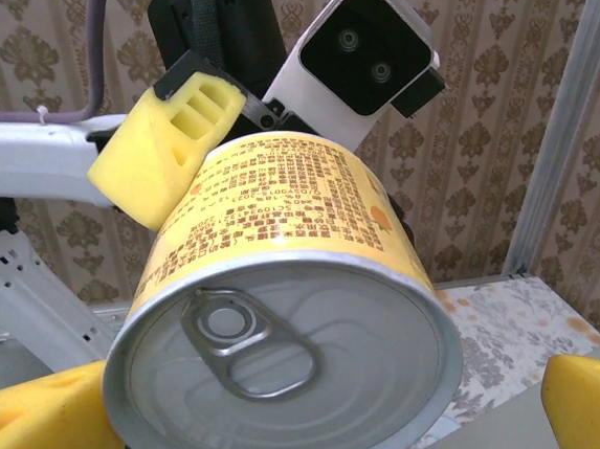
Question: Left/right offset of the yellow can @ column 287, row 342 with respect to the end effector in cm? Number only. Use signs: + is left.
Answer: +1

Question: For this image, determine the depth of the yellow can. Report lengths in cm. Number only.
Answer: 8

